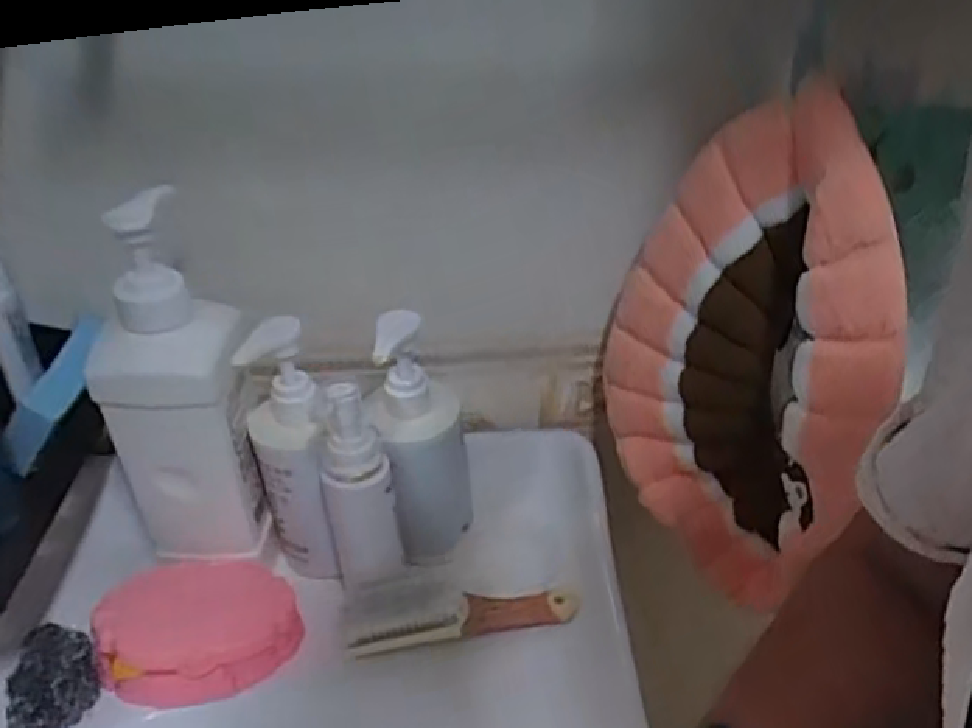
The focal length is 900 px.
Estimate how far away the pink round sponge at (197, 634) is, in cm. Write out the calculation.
Endpoints: (90, 630), (304, 630)
Physical size ~ 14.2 cm
Apparent size = 304 - 90 = 214 px
Distance from the camera = focal length * physical size / apparent size = 900 * 14.2 / 214 = 59.7 cm
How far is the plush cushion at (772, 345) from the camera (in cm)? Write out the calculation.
Endpoints: (850, 110), (684, 542)
Physical size ~ 31.6 cm
Apparent size = sqrt((850 - 684)**2 + (542 - 110)**2) = 463 px
Distance from the camera = focal length * physical size / apparent size = 900 * 31.6 / 463 = 61.4 cm
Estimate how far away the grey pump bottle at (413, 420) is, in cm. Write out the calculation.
Endpoints: (386, 311), (450, 554)
Physical size ~ 17.3 cm
Apparent size = sqrt((450 - 386)**2 + (554 - 311)**2) = 251 px
Distance from the camera = focal length * physical size / apparent size = 900 * 17.3 / 251 = 62.0 cm
